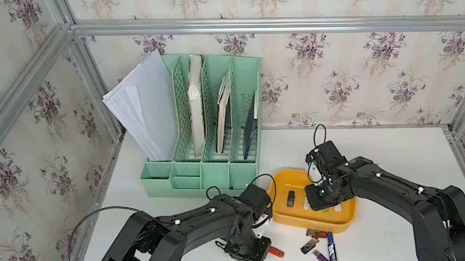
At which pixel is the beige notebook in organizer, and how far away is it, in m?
(224, 92), 1.027 m
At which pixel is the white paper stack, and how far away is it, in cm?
(143, 100), 96.5 cm
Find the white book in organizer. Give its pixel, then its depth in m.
(198, 130), 1.044 m
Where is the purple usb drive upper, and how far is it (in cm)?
(319, 256), 92.7 cm
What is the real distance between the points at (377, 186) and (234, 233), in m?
0.286
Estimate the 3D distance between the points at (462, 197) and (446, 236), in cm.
7.0
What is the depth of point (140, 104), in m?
0.965
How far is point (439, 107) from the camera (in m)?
1.228
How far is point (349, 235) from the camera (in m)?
0.985
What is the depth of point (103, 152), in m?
1.195
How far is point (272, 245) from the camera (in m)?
0.947
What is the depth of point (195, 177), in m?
1.024
